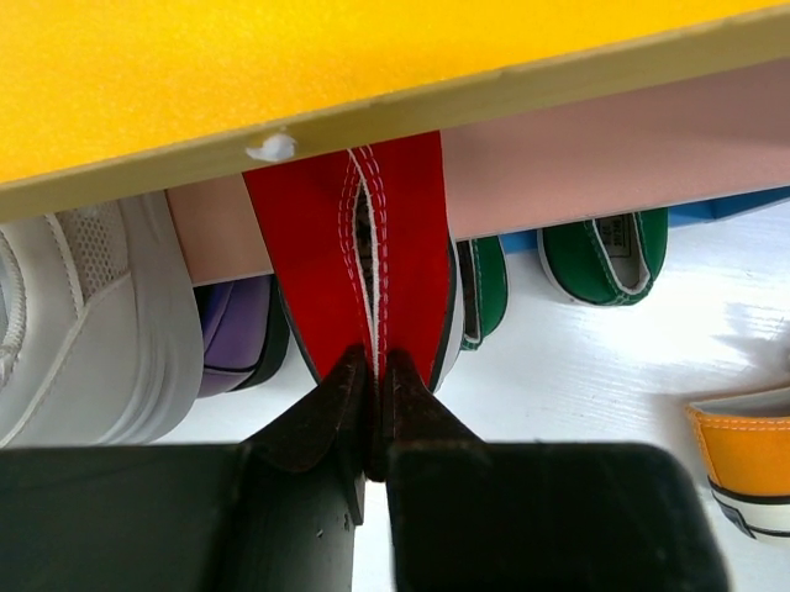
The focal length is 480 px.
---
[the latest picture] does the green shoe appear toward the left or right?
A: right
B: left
A
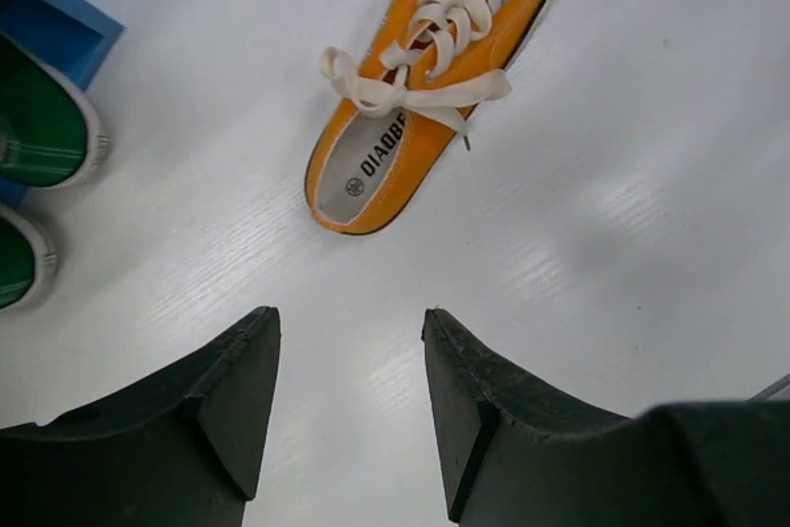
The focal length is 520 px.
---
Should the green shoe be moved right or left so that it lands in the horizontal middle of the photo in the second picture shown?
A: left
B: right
B
